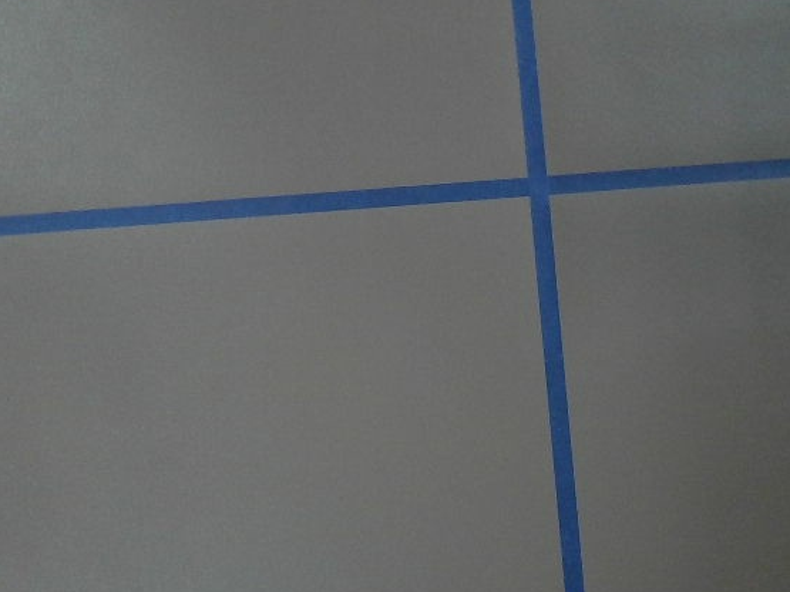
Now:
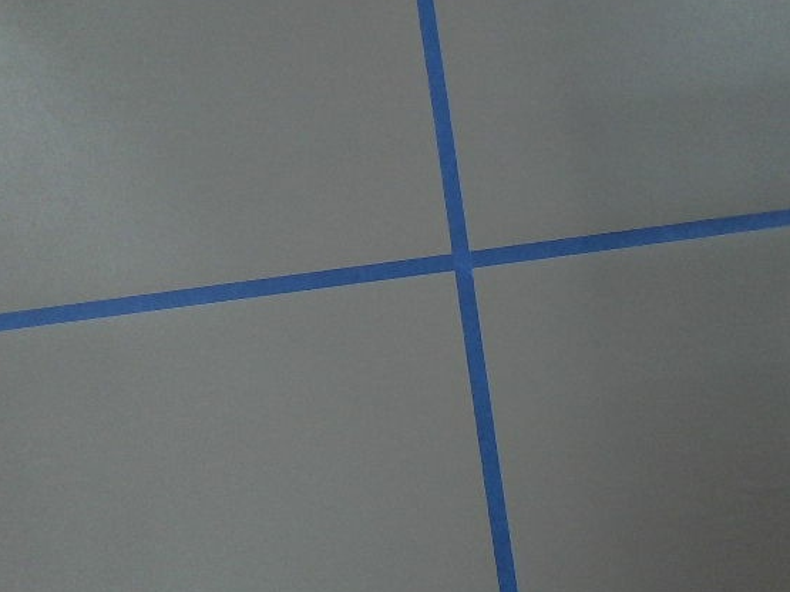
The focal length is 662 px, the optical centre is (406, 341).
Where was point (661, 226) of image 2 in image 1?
[758, 161]
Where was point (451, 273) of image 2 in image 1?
[526, 199]
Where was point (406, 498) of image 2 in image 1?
[464, 446]
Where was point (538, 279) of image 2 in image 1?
[622, 211]
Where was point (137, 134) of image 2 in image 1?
[175, 19]
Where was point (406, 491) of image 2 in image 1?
[464, 438]
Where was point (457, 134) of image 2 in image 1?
[540, 43]
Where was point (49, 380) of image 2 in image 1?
[64, 295]
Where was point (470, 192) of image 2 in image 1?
[551, 110]
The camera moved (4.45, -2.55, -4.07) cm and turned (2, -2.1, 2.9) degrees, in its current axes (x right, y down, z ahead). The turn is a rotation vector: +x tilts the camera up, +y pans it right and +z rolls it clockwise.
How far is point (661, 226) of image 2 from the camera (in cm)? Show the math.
Match in image 1: (758, 161)
Lens distortion: small
With the camera's turn undone = (758, 161) rotated by (-2, 2.1, -2.9) degrees = (777, 164)
Parallax in x = 777 − 661 = 116 px
Pixels from centre = 777 − 406 = 371 px
Depth = (focal length × move right − pixels from centre × move ahead) ÷ parallax = (662 × 4.45 − 371 × (-4.07)) ÷ 116 = (2945.9 − (-1509.97)) ÷ 116 = 4455.87 ÷ 116 = 38.4 cm
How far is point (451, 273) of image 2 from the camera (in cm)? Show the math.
Match in image 1: (526, 199)
Lens distortion: small
With the camera's turn undone = (526, 199) rotated by (-2, 2.1, -2.9) degrees = (544, 216)
Parallax in x = 544 − 451 = 93 px
Pixels from centre = 544 − 406 = 138 px
Depth = (focal length × move right − pixels from centre × move ahead) ÷ parallax = (662 × 4.45 − 138 × (-4.07)) ÷ 93 = (2945.9 − (-561.66)) ÷ 93 = 3507.56 ÷ 93 = 37.7 cm
